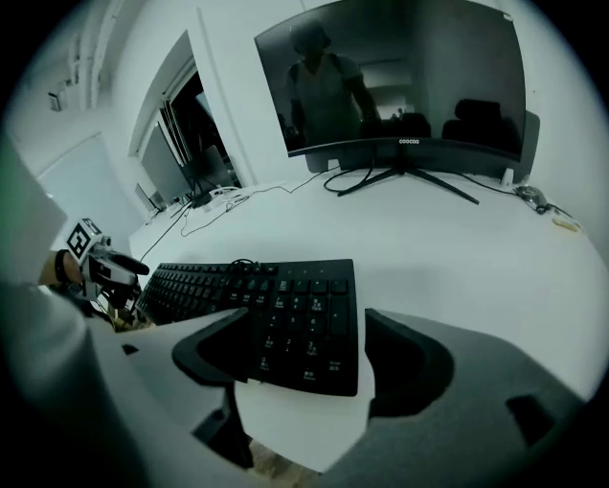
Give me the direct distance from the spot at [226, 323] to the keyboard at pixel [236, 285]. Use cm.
11.2 cm.

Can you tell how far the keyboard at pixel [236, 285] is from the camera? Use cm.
16.5 cm.

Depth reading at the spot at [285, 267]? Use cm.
17.1 cm.

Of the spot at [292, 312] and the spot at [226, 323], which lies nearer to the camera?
The spot at [226, 323].

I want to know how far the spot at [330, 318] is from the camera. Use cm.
10.7 cm.

